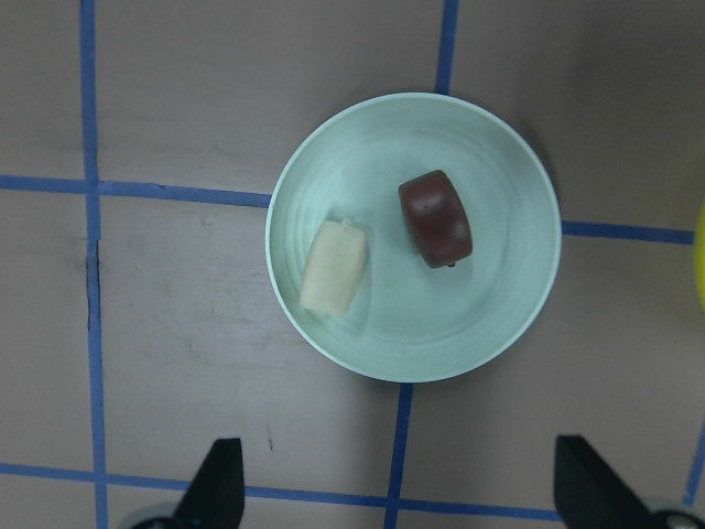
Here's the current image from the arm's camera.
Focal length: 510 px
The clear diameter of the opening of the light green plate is 7.5 inches.
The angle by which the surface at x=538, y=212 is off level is 33 deg.
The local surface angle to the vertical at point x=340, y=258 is 64 deg.
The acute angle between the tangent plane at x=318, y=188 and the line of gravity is 71 deg.
